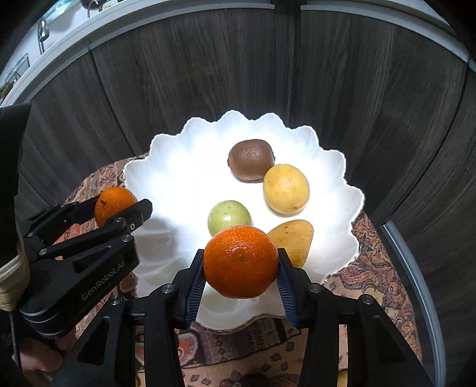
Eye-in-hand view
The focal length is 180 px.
[request] position of the kiwi wrt camera, x right, y down, z forward, units m?
[reply] (0.012, -0.057, 0.225)
